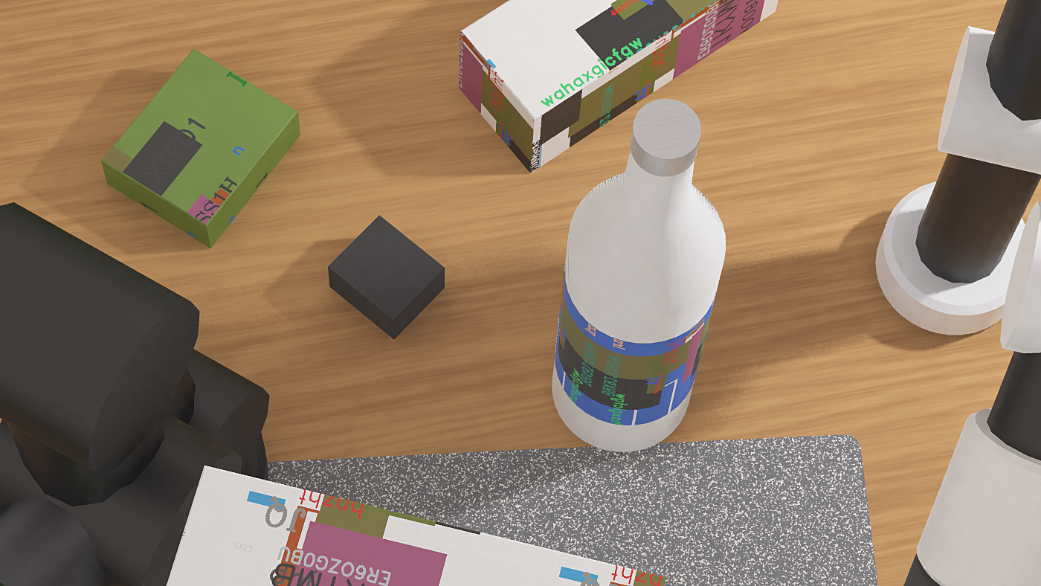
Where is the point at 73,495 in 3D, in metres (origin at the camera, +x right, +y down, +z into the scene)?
(-0.199, 0.090, 1.115)

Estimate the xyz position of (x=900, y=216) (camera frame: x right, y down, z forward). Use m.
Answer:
(0.210, -0.042, 1.383)

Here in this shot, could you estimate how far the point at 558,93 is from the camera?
1373 millimetres

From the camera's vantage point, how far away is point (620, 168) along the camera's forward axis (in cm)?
142.9

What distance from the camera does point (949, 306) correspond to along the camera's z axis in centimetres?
136.3

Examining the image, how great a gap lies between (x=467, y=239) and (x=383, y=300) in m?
0.073

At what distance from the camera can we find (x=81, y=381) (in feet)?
3.396

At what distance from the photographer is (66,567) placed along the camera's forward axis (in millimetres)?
1118

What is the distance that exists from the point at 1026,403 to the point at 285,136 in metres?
0.520

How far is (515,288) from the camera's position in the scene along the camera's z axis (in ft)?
4.581

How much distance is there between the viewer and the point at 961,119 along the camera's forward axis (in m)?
1.207

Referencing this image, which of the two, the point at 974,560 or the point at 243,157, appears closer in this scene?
the point at 974,560

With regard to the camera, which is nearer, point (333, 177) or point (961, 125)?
point (961, 125)

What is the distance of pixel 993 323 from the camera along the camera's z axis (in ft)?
4.557

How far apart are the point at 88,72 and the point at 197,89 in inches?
3.06

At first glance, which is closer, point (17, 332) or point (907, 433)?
point (17, 332)

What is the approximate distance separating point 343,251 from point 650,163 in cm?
31.4
